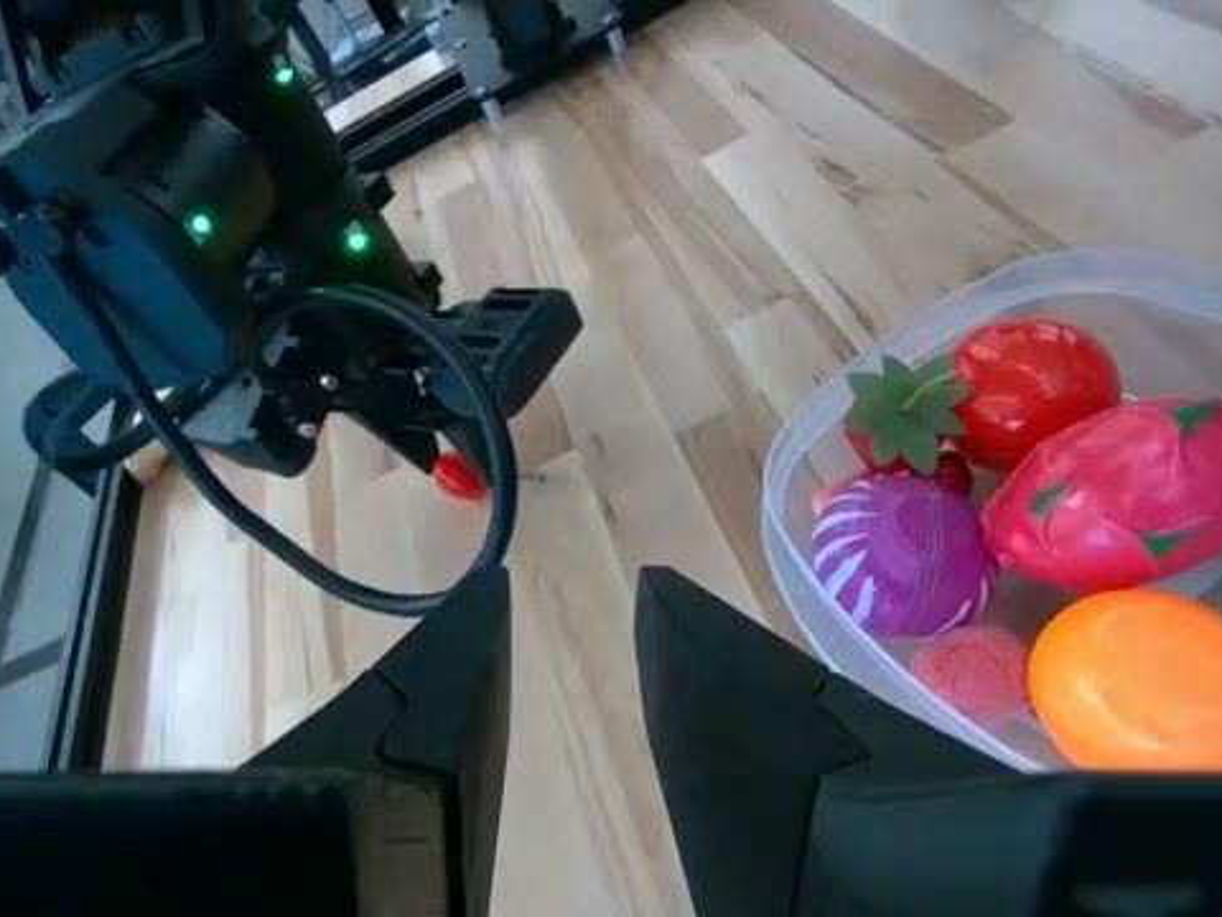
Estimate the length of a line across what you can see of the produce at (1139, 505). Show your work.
Real span ≈ 4.4 cm
Edge pixels: (1109, 412), (1163, 576)
Span in pixels = √((1163 - 1109)² + (576 - 412)²) = 173 px
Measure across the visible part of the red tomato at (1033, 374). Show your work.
Real span ≈ 5.0 cm
Edge pixels: (961, 419), (1093, 338)
Span in pixels = √((1093 - 961)² + (419 - 338)²) = 155 px
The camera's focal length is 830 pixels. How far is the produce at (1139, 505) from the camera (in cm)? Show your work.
Distance = focal length · real span / span in pixels = 830 · 4.4 / 173 = 21.1 cm
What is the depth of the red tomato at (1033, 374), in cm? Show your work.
Distance = focal length · real span / span in pixels = 830 · 5.0 / 155 = 26.8 cm
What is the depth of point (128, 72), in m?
0.219
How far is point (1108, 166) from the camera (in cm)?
35.5
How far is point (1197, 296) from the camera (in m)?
0.300
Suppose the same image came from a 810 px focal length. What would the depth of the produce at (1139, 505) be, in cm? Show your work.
Distance = focal length · real span / span in pixels = 810 · 4.4 / 173 = 20.6 cm
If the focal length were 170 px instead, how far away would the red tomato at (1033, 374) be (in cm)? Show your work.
Distance = focal length · real span / span in pixels = 170 · 5.0 / 155 = 5.5 cm
